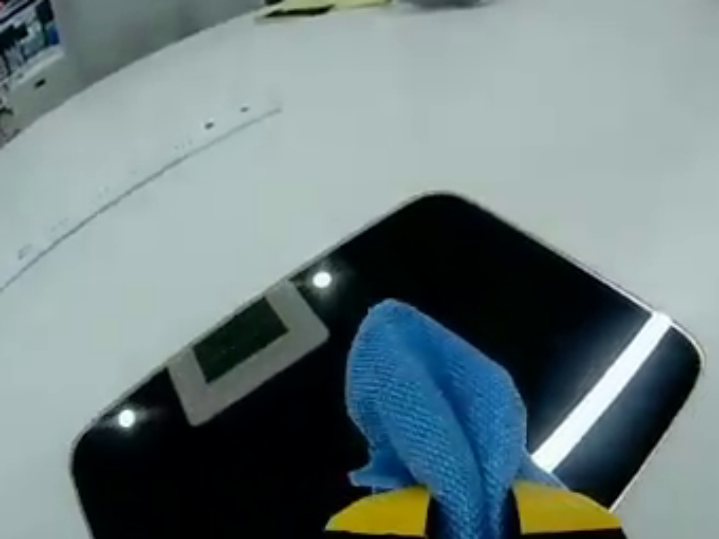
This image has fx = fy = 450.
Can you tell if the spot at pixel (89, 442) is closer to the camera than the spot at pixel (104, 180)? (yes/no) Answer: Yes
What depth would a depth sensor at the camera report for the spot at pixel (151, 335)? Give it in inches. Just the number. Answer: 8.0
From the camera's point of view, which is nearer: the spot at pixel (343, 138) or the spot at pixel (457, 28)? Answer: spot at pixel (343, 138)
